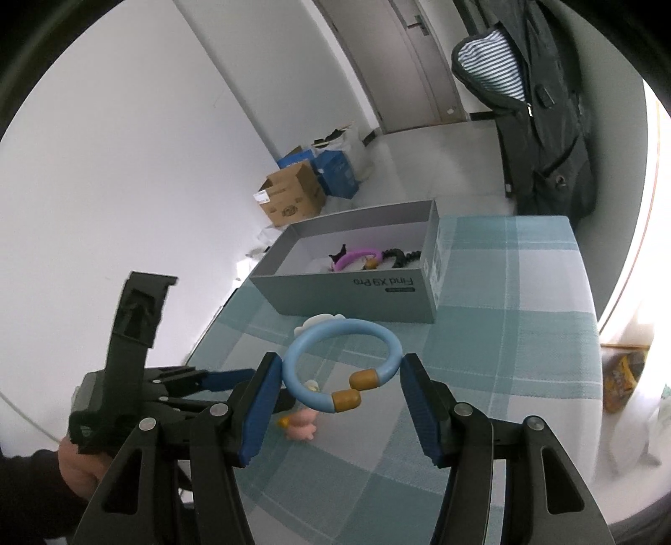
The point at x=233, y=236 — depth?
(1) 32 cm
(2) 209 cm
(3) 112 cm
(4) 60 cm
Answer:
(3)
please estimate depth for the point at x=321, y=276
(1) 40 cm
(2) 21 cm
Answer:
(2)
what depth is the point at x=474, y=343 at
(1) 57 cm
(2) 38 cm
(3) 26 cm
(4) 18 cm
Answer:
(4)
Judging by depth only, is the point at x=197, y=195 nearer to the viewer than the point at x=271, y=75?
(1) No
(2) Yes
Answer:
(2)
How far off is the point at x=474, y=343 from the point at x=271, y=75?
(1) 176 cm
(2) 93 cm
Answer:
(1)
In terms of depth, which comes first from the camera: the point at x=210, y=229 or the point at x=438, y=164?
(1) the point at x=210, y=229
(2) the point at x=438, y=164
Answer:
(1)
